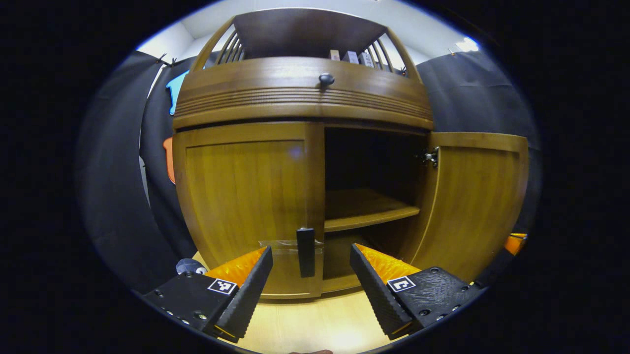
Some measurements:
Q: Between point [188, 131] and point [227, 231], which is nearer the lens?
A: Point [188, 131]
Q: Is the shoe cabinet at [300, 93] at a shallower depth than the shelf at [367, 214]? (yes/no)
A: Yes
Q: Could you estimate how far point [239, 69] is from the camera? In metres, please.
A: About 0.184 m
